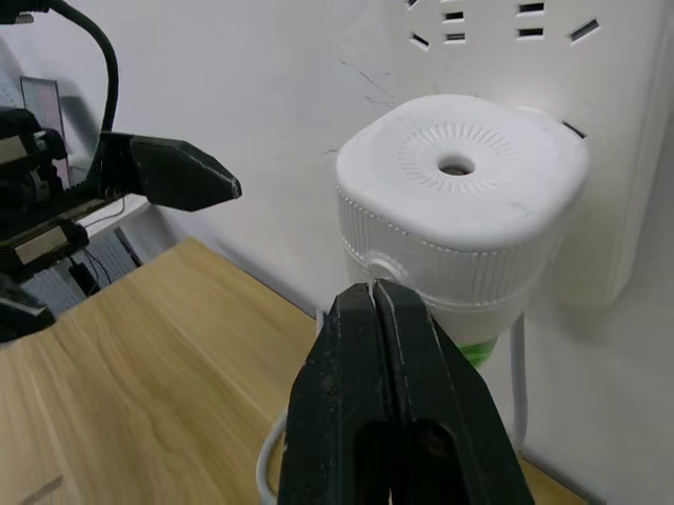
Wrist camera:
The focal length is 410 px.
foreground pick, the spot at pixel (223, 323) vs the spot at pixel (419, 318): the spot at pixel (419, 318)
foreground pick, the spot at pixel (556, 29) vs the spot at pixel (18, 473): the spot at pixel (556, 29)
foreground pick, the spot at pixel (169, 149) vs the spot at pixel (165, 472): the spot at pixel (169, 149)
